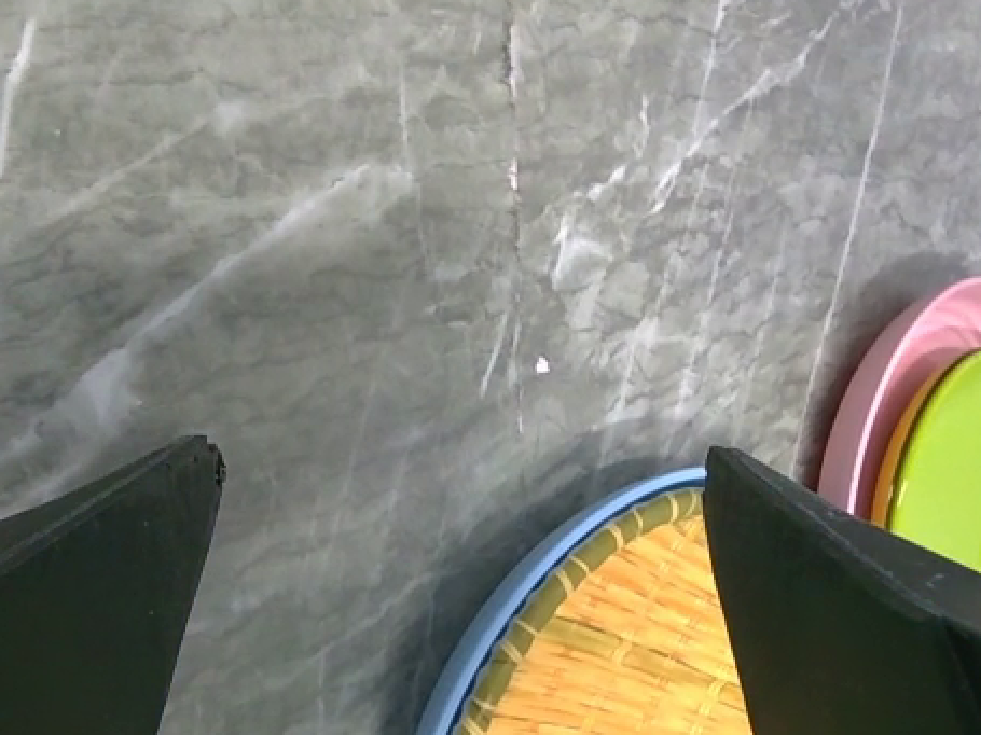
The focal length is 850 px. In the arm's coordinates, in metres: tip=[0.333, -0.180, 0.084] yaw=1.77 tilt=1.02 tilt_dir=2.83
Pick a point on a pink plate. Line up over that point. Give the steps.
Pink plate: at (977, 313)
Going straight down, the gripper lands at: (290, 422)
Offset right in the image ≈ 0.322 m
Offset up in the image ≈ 0.032 m
Image right, in the arm's axes = (cos(yaw), sin(yaw)) = (cos(1.77), sin(1.77)) = (-0.198, 0.980)
Image up, in the arm's axes = (-sin(yaw), cos(yaw)) = (-0.980, -0.198)
Move = offset right × image right + offset up × image up = 0.322 × (-0.198, 0.980) + 0.032 × (-0.980, -0.198) = (-0.095, 0.309) m
Goal = tip + move = (0.333, -0.180) + (-0.095, 0.309) = (0.238, 0.129) m
Length of the move = √((-0.095)² + 0.309²) = 0.323 m
Lined up before moving (within 0.02 m)? 0.323 ≥ 0.02, so no
